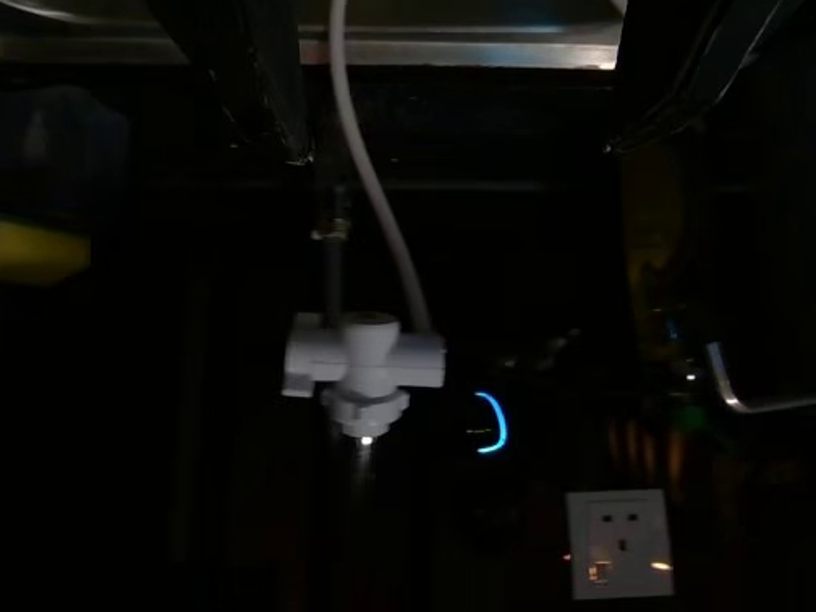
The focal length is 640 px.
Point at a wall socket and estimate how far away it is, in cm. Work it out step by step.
Location: (619, 525)
Opposite edges: (572, 546), (667, 541)
Size in pixels = sqrt((667 - 572)^2 + (546 - 541)^2) = 95 px
True size: about 8.0 cm
Distance from the camera = focal length * true size / size in pixels = 640 * 8.0 / 95 = 53.9 cm
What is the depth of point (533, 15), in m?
0.484
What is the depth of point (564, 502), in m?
0.532
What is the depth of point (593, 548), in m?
0.525
